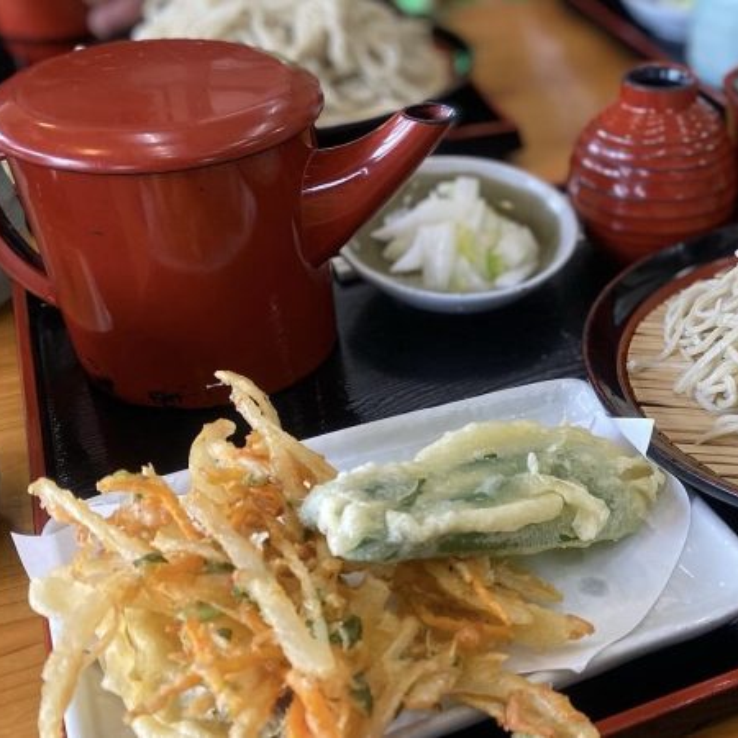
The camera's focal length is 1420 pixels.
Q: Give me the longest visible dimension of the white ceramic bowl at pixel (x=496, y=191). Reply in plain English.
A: My estimate is 9.8 centimetres.
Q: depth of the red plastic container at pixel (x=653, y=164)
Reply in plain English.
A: Somewhere near 59.0 centimetres.
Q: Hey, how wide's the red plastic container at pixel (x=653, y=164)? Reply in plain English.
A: Somewhere near 7.0 centimetres.
